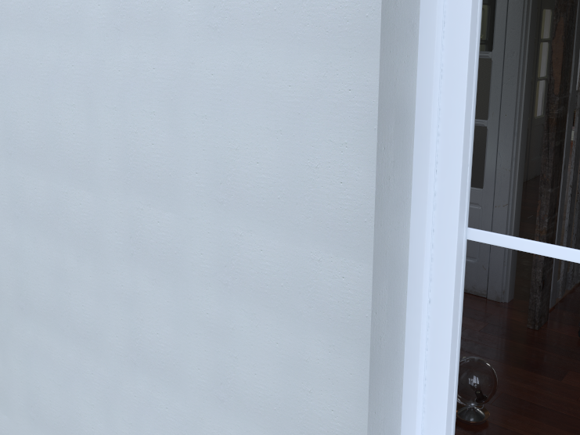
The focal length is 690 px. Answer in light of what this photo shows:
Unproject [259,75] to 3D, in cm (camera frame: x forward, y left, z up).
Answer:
(165, 7, 34)

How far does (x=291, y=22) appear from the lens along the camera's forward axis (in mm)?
1551

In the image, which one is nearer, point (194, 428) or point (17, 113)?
point (194, 428)

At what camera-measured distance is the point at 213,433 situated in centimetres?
204

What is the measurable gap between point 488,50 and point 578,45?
53cm

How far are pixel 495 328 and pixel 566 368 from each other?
1.81 ft

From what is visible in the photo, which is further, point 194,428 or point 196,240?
point 194,428

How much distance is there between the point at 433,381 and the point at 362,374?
296mm

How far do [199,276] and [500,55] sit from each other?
2945 mm

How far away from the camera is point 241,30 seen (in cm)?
165

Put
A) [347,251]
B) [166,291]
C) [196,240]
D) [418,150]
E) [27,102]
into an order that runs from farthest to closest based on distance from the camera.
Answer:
[27,102]
[166,291]
[196,240]
[347,251]
[418,150]

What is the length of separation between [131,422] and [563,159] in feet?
9.87

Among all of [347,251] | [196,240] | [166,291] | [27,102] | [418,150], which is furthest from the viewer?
[27,102]

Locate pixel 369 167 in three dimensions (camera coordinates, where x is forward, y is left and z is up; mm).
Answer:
(1500, -172, 110)

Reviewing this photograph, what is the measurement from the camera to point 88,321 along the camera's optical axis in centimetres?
234

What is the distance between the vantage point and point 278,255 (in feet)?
5.68

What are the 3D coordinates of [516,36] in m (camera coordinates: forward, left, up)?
(4.06, -1.36, 1.09)

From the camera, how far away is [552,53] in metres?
3.69

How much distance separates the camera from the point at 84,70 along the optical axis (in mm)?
2083

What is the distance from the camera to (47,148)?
2.29m

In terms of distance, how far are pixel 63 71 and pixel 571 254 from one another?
63.8 inches

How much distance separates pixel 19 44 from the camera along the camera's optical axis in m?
2.27

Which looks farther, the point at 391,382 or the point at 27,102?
the point at 27,102
